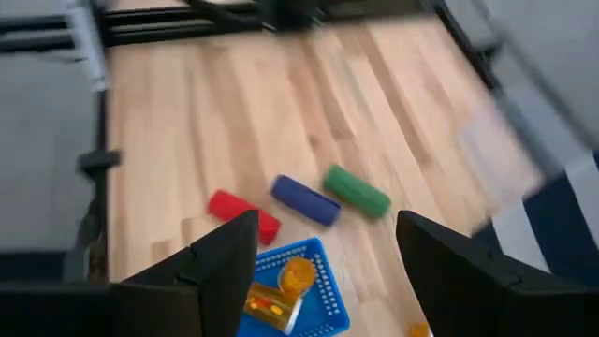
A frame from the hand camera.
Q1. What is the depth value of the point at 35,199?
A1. 129cm

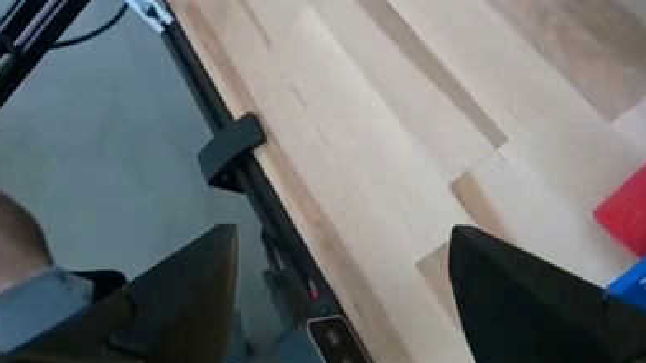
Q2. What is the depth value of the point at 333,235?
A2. 36cm

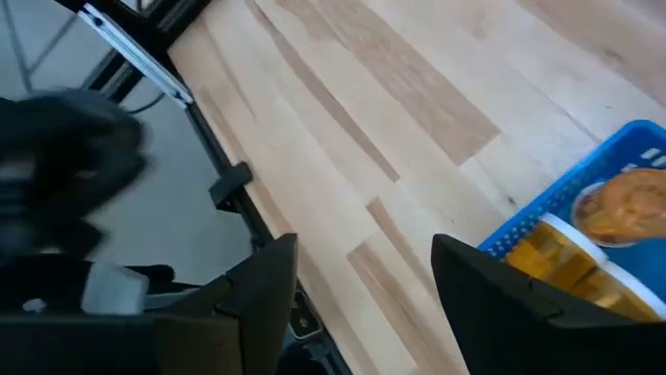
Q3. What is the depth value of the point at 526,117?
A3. 28cm

